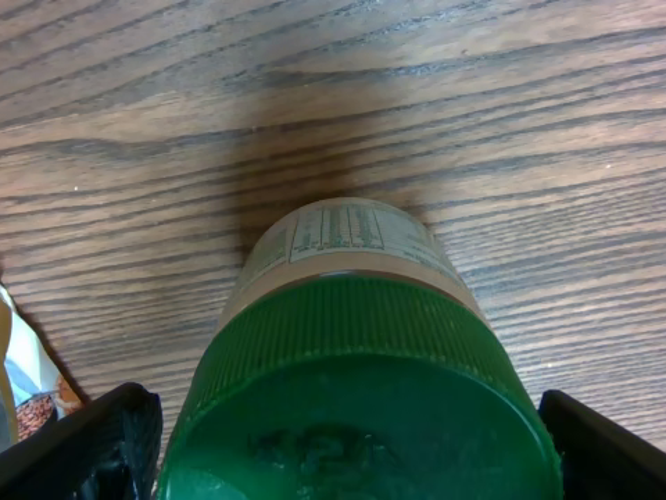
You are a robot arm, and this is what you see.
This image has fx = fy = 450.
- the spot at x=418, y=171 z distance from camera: 13.6 cm
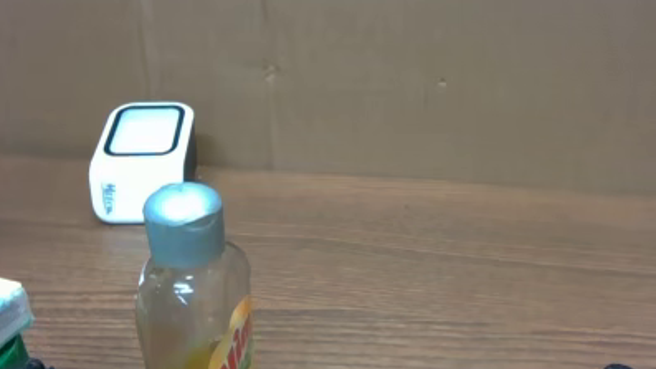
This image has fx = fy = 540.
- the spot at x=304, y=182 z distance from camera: 61.5 cm
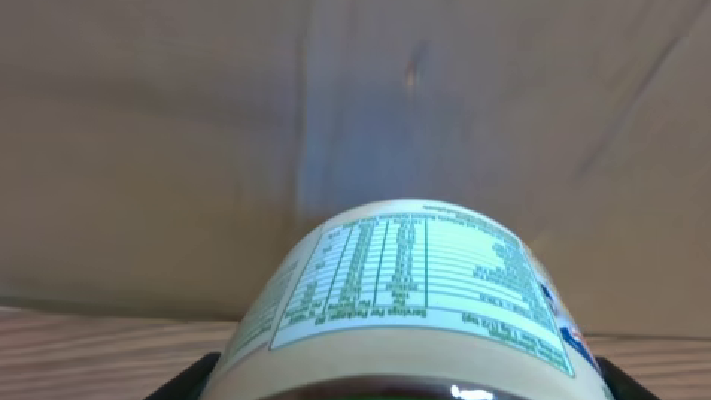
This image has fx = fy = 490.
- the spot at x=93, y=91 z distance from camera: 21.8 cm
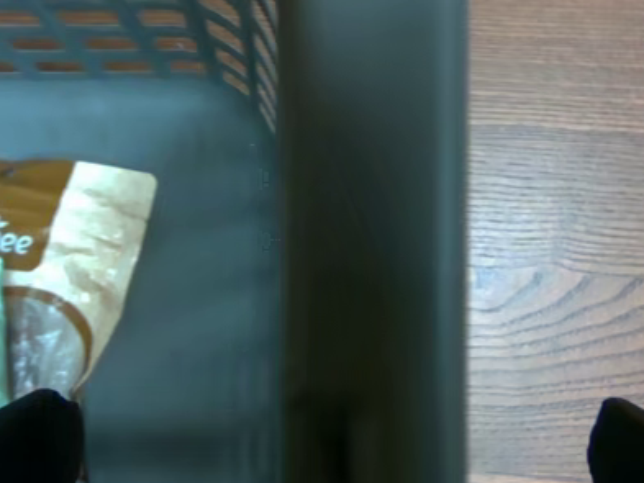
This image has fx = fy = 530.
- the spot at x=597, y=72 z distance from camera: 32.2 cm
